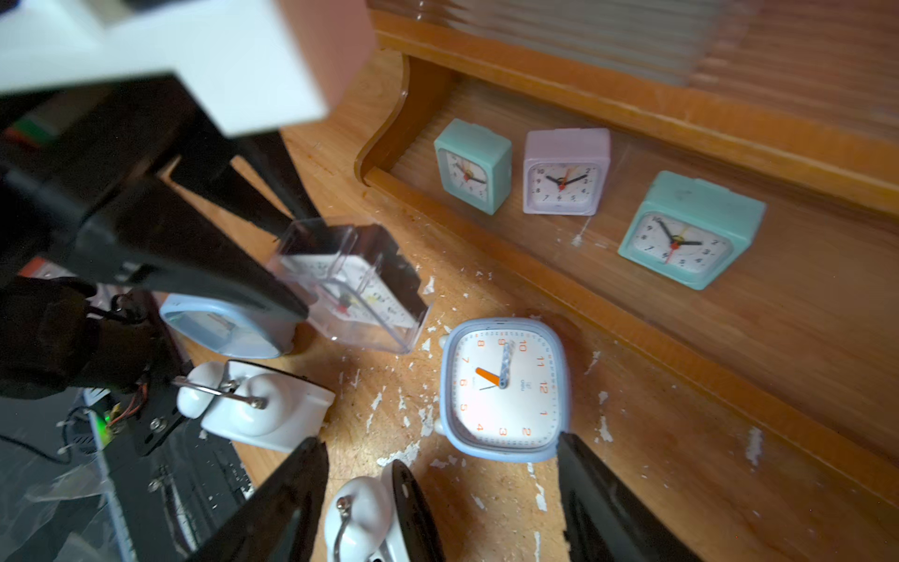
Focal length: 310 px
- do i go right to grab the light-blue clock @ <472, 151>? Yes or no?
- yes
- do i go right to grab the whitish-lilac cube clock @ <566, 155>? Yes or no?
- yes
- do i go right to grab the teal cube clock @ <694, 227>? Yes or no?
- yes
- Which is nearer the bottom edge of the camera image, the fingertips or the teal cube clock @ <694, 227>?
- The fingertips are closer to the bottom edge than the teal cube clock @ <694, 227>.
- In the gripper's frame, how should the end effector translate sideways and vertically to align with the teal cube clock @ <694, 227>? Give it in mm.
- To line the gripper up with the teal cube clock @ <694, 227> in its own frame, it should move 156 mm right and 25 mm up.
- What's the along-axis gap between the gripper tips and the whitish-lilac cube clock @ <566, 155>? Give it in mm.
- 183 mm ahead.
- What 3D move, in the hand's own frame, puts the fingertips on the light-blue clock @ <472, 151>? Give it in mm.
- Shift 24 mm right, 57 mm up and 208 mm forward.
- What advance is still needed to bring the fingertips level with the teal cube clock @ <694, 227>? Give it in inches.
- About 4.9 in.
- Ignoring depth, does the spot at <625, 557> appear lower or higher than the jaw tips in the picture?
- In the picture, the spot at <625, 557> appears lower than the jaw tips.
